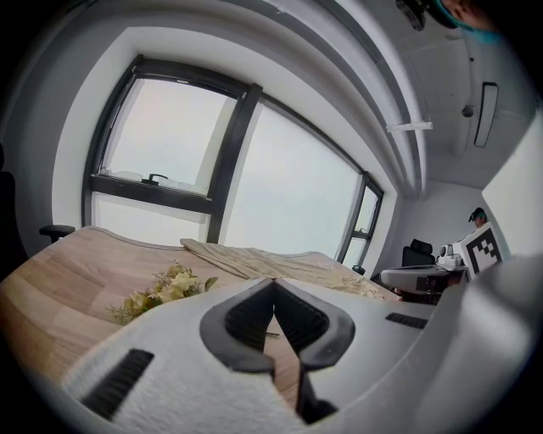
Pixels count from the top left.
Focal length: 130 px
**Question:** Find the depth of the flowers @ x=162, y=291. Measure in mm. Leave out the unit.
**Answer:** 187

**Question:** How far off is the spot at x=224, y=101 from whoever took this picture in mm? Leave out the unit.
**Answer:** 677

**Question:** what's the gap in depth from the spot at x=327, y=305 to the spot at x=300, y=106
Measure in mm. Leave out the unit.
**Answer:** 733

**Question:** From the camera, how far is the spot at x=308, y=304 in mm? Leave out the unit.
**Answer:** 67

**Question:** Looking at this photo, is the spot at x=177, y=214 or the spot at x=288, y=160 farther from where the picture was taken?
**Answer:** spot at x=288, y=160

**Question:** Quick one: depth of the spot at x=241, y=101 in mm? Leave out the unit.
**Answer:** 669

